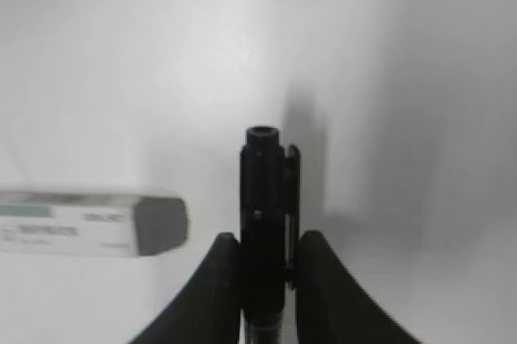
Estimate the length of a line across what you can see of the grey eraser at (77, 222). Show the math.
True size ≈ 1.9 cm
Edge pixels: (76, 254), (78, 191)
Size in the image = √((78 - 76)² + (254 - 191)²) = 63 px
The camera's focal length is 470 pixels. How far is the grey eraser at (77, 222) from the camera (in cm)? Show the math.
Depth = focal length × true size / size in the image = 470 × 1.9 / 63 = 14.2 cm
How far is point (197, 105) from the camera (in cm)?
13.1
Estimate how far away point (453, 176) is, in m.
0.133
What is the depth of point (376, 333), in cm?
7.6
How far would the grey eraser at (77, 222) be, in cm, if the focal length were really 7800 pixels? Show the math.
Depth = focal length × true size / size in the image = 7800 × 1.9 / 63 = 235.2 cm
